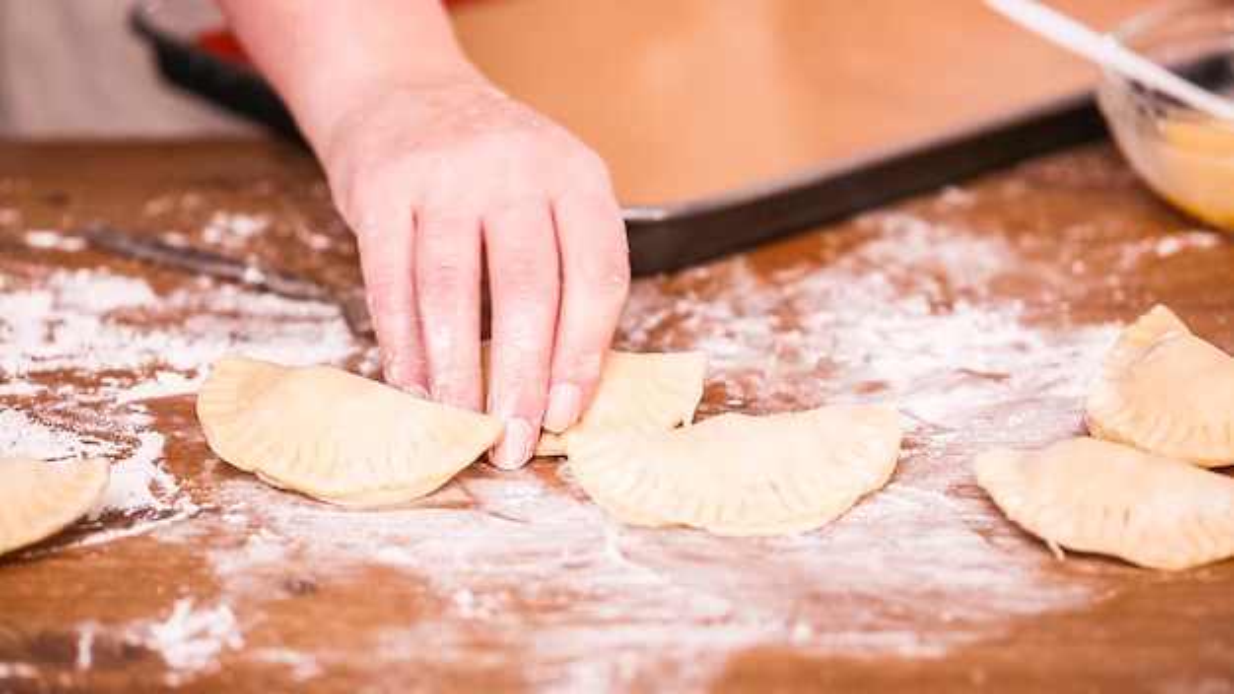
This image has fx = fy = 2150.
checking depth order, the surface at (643, 458) or the surface at (773, 150) nearer the camera? The surface at (643, 458), by the look of it.
what depth is the uncooked empanada seen at (742, 468) at Somewhere near 67.7 cm.
Tell me the distance from the camera to the surface at (795, 377). I'd estimate 75.5 cm.
How far does the surface at (976, 513) lie from the point of view of this shot? I'd say 66.8 cm.
